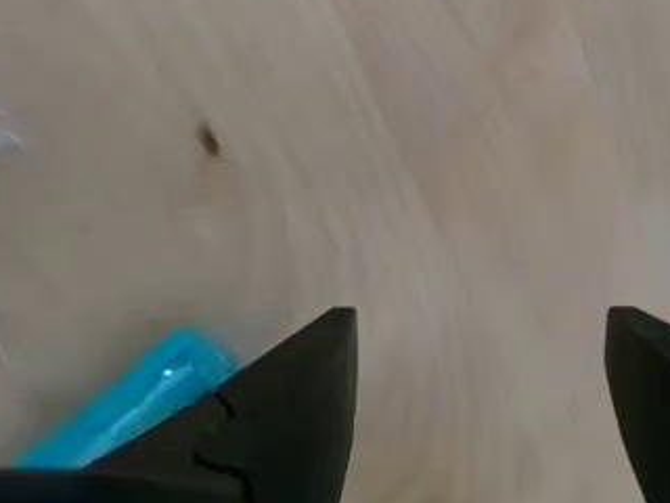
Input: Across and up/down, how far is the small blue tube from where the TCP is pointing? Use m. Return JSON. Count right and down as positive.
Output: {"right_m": -0.060, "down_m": 0.025}
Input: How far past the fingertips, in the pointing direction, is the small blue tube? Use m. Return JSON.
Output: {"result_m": 0.028}
